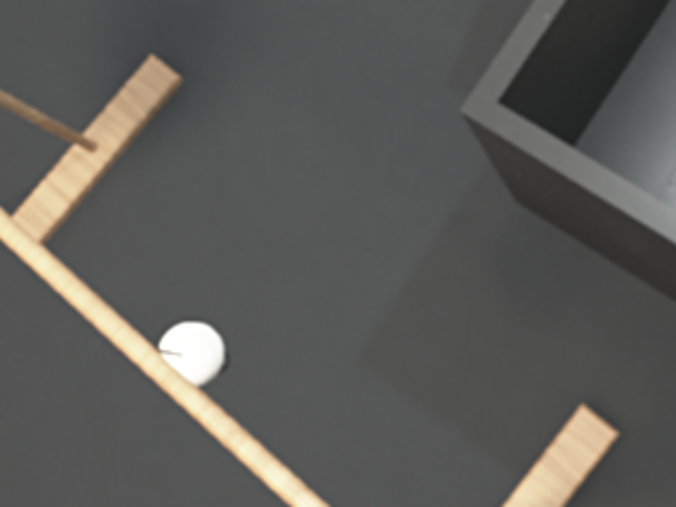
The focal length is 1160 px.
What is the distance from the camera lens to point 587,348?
30.35 inches

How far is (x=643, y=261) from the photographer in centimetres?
68.1

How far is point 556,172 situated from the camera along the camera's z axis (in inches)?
22.88

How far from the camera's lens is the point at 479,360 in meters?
0.790
